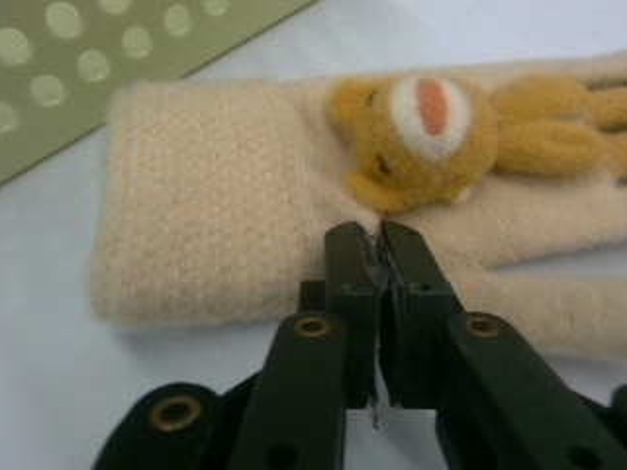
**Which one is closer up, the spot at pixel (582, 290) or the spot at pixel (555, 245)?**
spot at pixel (582, 290)

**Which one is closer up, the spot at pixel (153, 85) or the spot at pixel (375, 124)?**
spot at pixel (375, 124)

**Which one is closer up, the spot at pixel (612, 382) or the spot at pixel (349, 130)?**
spot at pixel (612, 382)

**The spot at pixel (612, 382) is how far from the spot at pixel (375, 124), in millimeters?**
79

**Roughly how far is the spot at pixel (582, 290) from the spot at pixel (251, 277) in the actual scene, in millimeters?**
72

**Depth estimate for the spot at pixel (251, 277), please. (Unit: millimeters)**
104

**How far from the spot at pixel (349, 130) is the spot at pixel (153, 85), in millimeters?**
65

